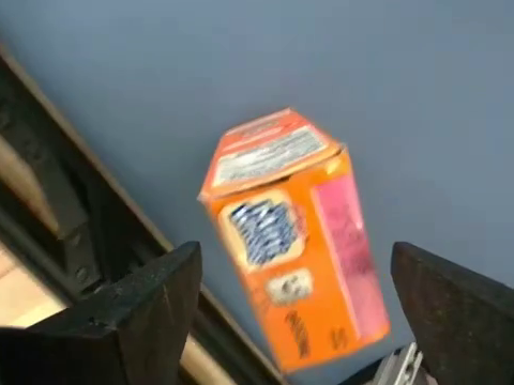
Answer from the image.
What is the current distance between the fingertips and the box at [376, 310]?
a) 6.1 centimetres
b) 3.4 centimetres
Answer:
b
